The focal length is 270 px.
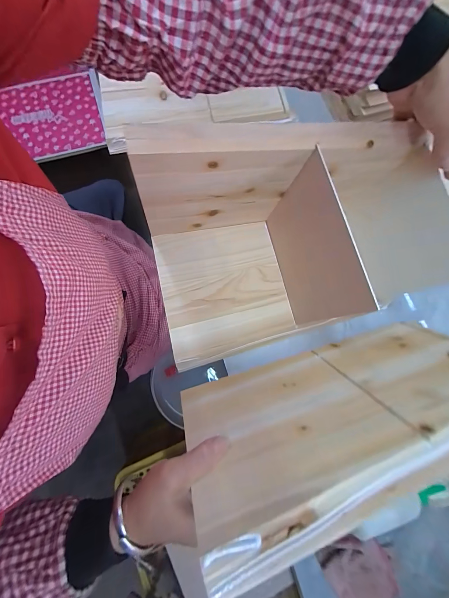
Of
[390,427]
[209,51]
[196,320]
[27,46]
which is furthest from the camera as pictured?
[196,320]

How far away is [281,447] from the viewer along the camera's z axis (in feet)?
0.88

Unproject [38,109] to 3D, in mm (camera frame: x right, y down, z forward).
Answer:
(-588, -604, 761)

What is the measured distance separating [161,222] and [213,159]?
15.3cm

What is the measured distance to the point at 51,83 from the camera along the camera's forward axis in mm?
765

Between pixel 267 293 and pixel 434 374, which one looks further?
pixel 267 293

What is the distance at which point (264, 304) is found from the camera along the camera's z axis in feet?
1.45

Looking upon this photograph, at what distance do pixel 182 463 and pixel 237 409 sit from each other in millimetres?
90

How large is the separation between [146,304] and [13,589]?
36.4 centimetres

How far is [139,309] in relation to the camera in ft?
1.66

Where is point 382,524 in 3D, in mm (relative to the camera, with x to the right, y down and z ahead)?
(202, 286, 386)

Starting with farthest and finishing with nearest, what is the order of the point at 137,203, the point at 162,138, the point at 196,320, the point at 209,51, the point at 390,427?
the point at 137,203 → the point at 196,320 → the point at 390,427 → the point at 162,138 → the point at 209,51

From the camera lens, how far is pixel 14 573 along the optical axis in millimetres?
253

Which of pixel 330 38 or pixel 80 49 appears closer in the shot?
pixel 80 49

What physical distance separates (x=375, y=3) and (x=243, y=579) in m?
0.42

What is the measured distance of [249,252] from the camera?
450mm

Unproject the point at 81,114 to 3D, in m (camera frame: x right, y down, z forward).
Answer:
(-0.457, -0.595, 0.775)

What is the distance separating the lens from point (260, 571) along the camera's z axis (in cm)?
20.0

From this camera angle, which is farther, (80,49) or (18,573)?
(18,573)

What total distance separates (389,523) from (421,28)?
542 mm

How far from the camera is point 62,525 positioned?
0.26 meters

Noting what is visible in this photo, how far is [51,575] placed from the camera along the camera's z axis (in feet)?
0.80

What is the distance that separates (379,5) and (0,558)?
1.820 feet
